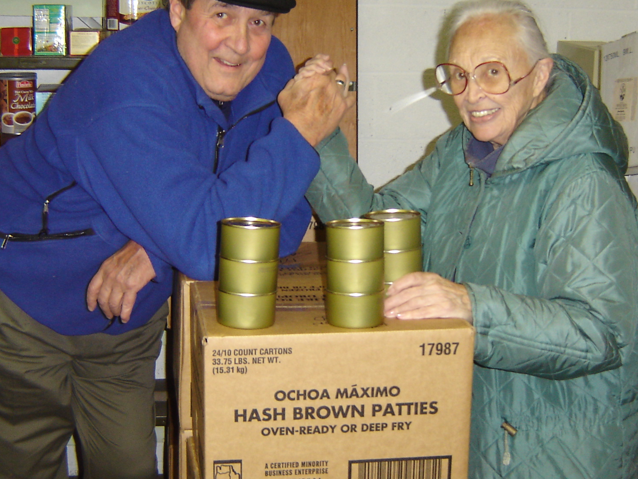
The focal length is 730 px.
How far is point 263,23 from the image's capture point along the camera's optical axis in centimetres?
150

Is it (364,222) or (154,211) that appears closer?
(364,222)

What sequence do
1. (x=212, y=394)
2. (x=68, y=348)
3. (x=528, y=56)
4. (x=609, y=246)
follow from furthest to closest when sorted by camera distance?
(x=68, y=348)
(x=528, y=56)
(x=609, y=246)
(x=212, y=394)

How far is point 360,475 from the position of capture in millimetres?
1036

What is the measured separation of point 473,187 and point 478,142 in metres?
0.12

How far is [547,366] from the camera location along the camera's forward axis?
1.13 meters

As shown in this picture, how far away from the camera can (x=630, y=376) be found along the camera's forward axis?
51.5 inches

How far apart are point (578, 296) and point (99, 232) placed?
3.18ft

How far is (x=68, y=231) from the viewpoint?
1.59 meters

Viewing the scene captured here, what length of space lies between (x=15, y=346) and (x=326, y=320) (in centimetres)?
101

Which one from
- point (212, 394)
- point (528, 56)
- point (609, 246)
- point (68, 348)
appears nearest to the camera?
point (212, 394)

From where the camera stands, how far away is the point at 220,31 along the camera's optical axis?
4.78ft

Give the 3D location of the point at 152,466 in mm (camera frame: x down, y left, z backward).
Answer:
(606, 445, -1930)

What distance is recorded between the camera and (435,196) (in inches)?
61.7

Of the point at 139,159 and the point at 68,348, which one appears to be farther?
the point at 68,348

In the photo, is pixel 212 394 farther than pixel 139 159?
No

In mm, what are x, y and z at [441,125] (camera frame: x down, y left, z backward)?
(-412, -442, -2688)

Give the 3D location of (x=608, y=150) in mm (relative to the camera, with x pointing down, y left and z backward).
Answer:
(-147, -483, -1243)

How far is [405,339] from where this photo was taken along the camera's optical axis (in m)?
1.00

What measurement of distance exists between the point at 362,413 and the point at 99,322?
3.12 ft

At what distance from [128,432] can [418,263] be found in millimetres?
1079

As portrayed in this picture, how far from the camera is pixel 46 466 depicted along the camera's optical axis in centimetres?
185

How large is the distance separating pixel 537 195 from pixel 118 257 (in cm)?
86
